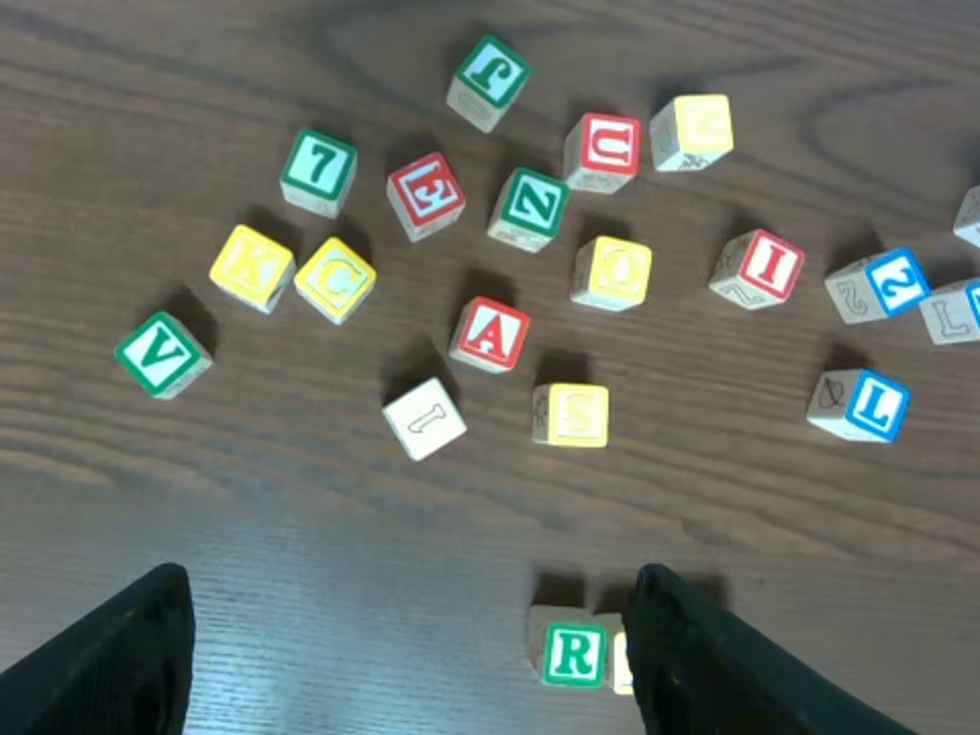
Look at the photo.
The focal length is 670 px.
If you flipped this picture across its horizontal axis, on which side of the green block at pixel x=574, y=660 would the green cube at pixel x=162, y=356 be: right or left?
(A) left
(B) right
(A) left

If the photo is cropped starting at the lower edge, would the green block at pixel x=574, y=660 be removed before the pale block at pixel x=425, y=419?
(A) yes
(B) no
(A) yes

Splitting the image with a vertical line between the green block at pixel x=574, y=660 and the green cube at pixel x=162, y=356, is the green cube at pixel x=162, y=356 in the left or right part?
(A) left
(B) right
(A) left

